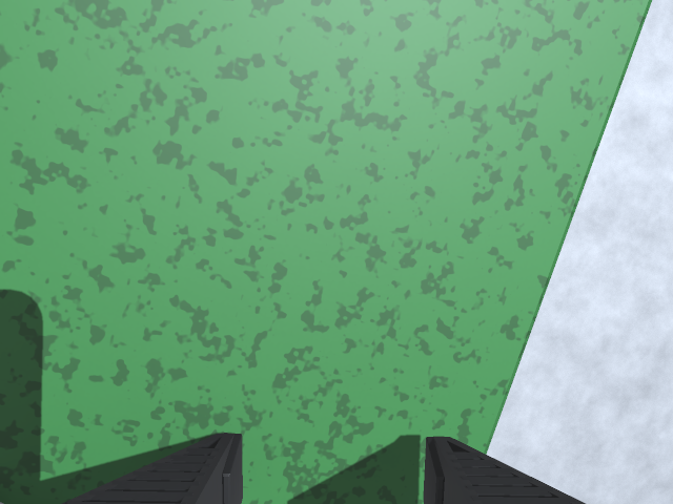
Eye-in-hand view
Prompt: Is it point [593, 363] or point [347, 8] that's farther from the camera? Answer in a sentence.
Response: Looking at point [593, 363] and point [347, 8], the one further back is point [593, 363].

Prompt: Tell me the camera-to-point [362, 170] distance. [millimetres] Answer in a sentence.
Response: The estimated depth of point [362, 170] from the camera is 135 millimeters.

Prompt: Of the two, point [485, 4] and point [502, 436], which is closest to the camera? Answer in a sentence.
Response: The nearer to the camera, of point [485, 4] and point [502, 436], is point [485, 4].

